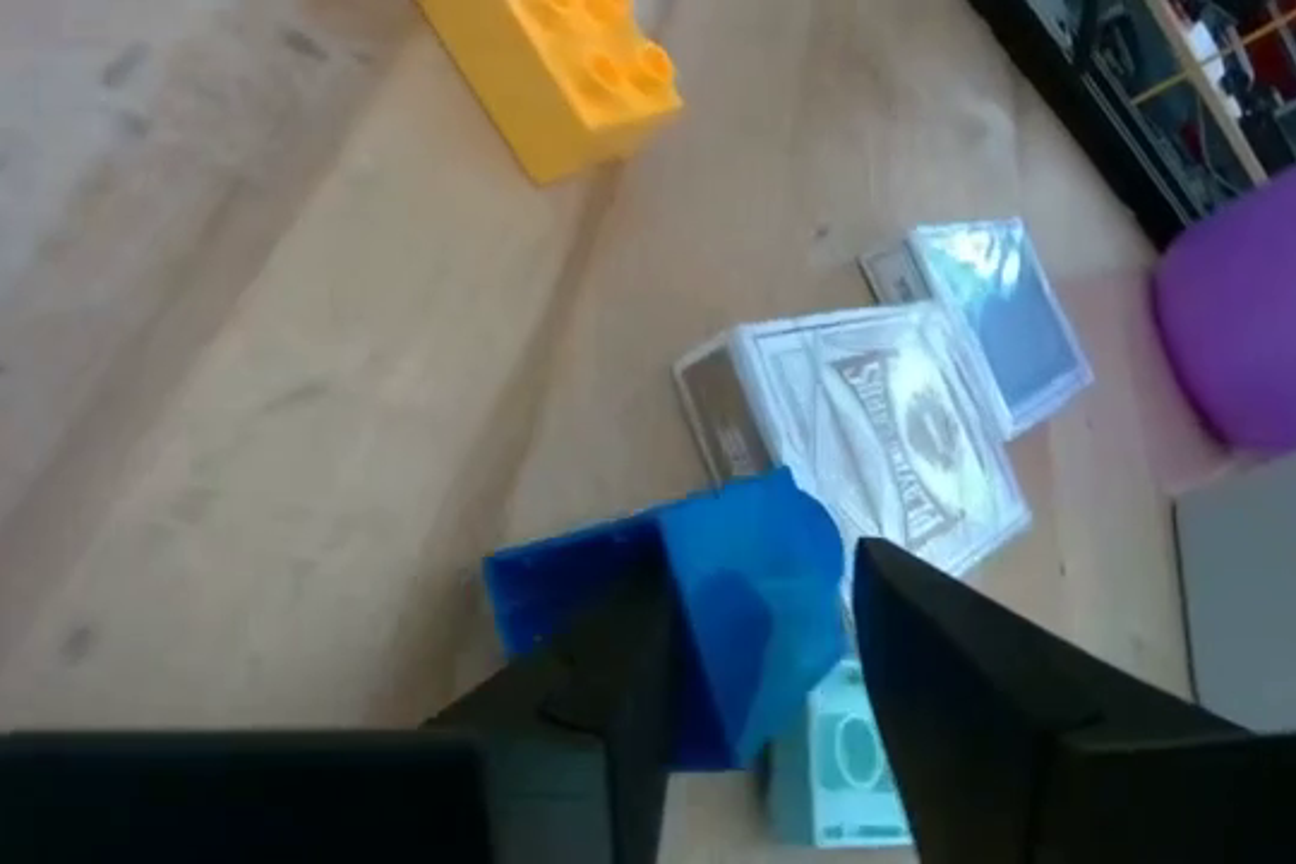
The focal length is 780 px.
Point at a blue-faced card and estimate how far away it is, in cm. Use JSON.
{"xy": [1004, 308], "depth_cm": 23.9}
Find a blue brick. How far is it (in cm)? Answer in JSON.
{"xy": [726, 615], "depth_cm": 9.3}
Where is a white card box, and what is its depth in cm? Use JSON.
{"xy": [879, 445], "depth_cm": 16.5}
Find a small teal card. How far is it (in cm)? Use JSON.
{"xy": [843, 757], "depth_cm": 13.8}
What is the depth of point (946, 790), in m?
0.075
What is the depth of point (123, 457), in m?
0.091
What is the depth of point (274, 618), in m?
0.096
